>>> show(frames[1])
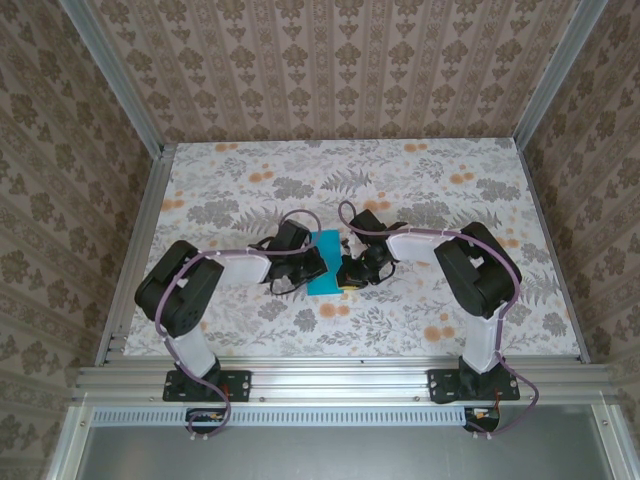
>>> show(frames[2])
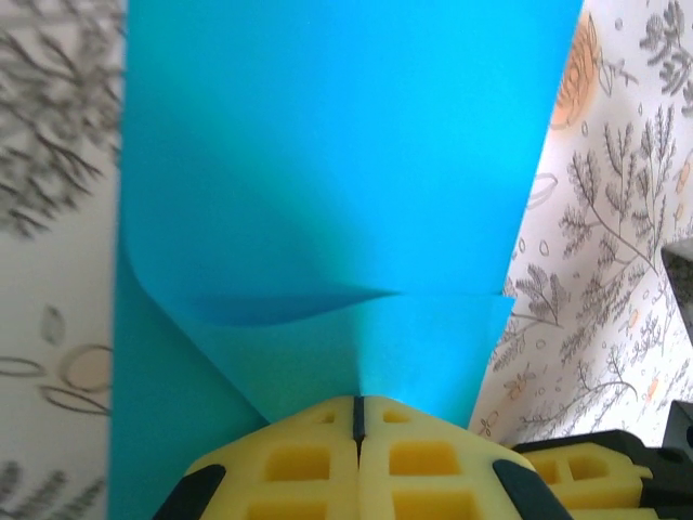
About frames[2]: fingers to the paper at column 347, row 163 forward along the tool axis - 0.007 metres.
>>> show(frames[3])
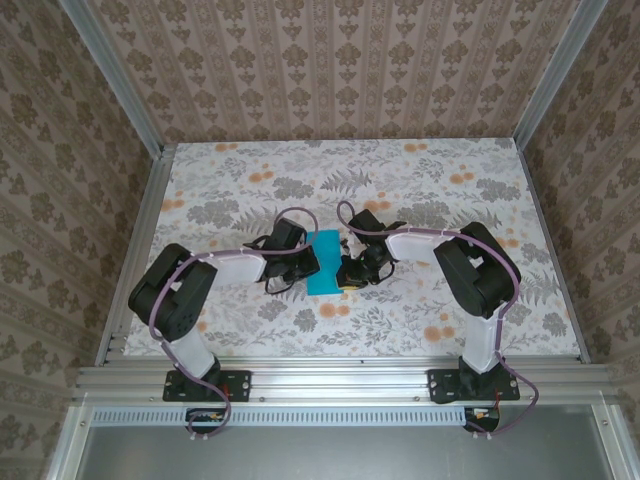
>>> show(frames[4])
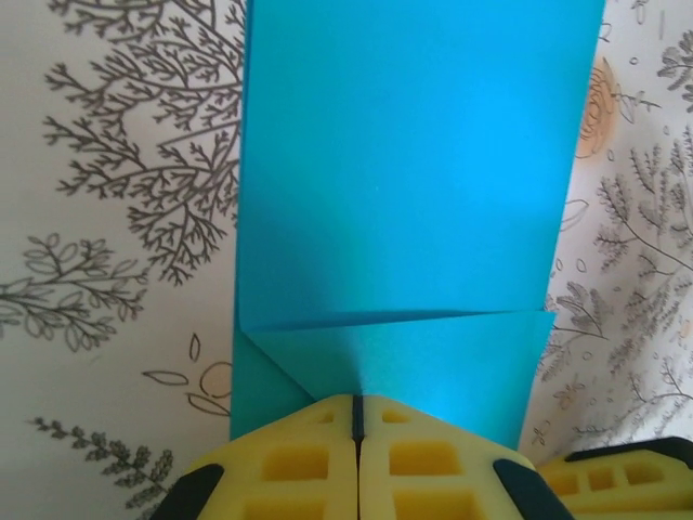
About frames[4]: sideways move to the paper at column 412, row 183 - 0.012 metres right.
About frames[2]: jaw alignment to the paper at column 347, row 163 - 0.002 metres left and 0.054 metres up.
